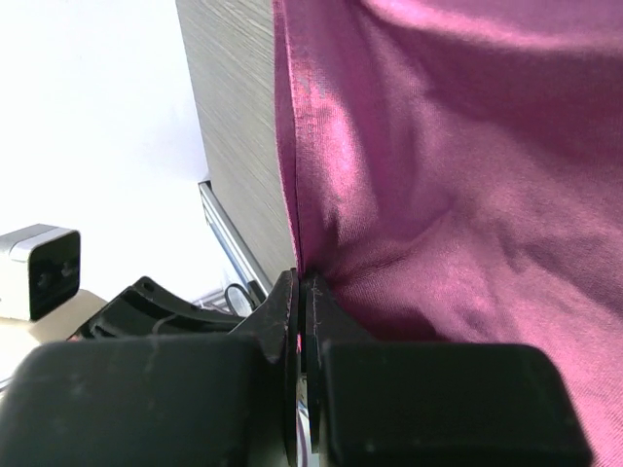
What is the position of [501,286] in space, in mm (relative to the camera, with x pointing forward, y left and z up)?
(128, -64, -18)

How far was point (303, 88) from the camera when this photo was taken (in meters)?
0.141

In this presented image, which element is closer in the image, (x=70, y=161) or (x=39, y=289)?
(x=39, y=289)

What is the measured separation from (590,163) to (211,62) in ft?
1.065

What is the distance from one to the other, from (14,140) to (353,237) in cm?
48.5

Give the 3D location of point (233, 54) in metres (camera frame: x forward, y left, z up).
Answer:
(0.289, 0.061, 0.136)

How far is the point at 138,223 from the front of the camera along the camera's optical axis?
0.606 metres

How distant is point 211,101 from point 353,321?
0.354 metres

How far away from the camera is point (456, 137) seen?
4.95 inches

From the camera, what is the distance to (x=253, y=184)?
1.172 ft

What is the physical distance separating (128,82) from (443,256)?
1.534 ft

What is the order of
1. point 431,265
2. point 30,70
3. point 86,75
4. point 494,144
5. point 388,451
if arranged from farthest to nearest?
1. point 86,75
2. point 30,70
3. point 431,265
4. point 494,144
5. point 388,451

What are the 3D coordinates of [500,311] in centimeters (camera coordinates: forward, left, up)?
(12.9, -6.4, -2.7)

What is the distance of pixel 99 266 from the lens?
2.015 ft

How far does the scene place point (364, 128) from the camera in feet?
0.463

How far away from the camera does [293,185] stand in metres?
0.146

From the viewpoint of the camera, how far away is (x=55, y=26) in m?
0.394

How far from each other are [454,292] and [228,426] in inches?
4.72

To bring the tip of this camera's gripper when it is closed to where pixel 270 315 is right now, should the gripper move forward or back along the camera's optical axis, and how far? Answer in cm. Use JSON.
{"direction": "back", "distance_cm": 5.5}

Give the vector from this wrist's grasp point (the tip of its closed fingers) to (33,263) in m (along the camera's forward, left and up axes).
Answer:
(0.035, 0.134, 0.003)

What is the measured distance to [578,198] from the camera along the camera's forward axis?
0.102 meters

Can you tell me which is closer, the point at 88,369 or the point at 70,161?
the point at 88,369

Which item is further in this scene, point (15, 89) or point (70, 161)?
point (70, 161)

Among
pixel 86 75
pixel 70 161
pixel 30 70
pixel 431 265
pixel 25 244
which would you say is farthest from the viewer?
pixel 70 161

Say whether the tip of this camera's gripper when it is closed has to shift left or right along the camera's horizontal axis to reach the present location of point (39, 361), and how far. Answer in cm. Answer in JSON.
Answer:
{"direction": "left", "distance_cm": 2.1}

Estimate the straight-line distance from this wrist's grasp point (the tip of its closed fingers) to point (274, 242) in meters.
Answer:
0.219

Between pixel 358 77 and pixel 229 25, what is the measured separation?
179 mm
